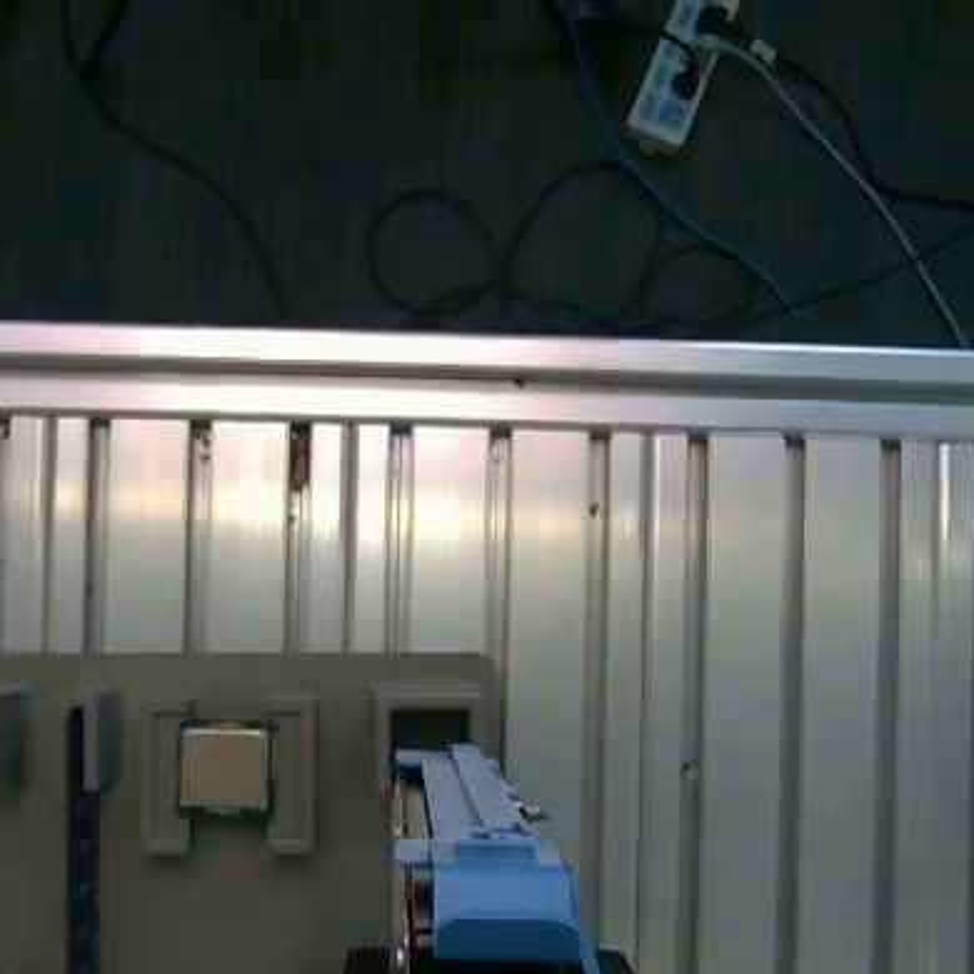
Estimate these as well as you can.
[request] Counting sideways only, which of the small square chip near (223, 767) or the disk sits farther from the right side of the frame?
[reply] the small square chip
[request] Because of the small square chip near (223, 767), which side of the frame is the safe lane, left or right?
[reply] right
